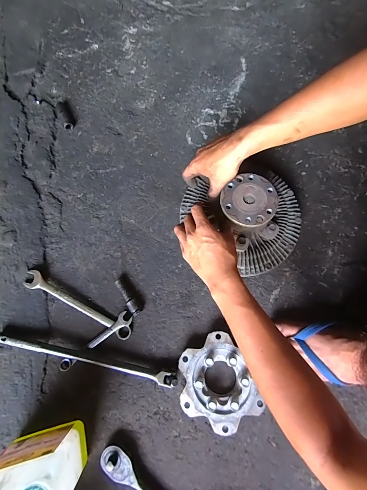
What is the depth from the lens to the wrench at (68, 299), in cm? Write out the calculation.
Opposite edges: (26, 276), (131, 333)
Physical span across the view ~ 24.6 cm
Span in pixels = sqrt((131 - 26)**2 + (333 - 276)**2) = 119 px
Focal length ~ 240 px
Depth = focal length * physical span / span in pixels = 240 * 24.6 / 119 = 49.6 cm
